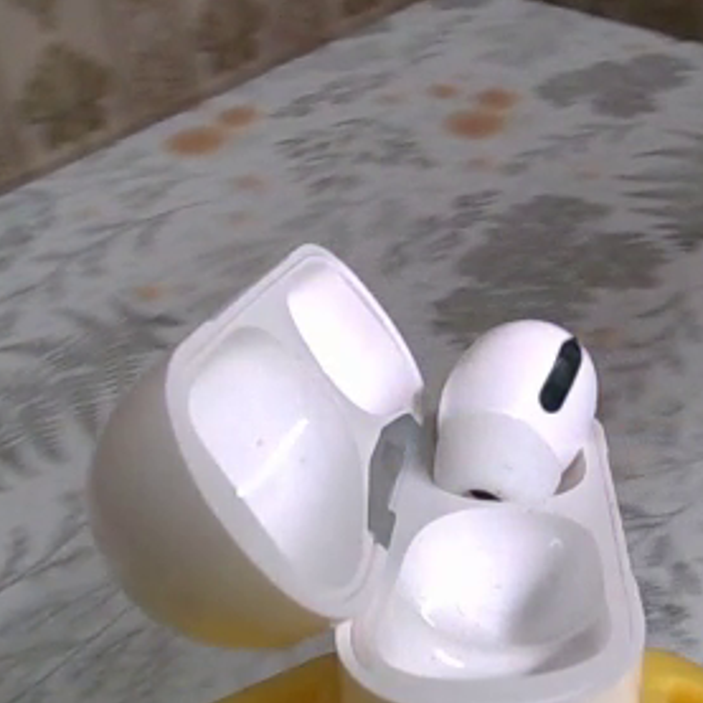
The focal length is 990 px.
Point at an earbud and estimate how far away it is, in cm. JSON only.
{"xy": [521, 392], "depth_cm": 9.4}
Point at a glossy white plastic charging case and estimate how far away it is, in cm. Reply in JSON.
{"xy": [493, 628], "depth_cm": 7.2}
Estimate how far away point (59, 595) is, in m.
0.363
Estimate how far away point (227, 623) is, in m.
0.063
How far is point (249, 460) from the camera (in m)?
0.066
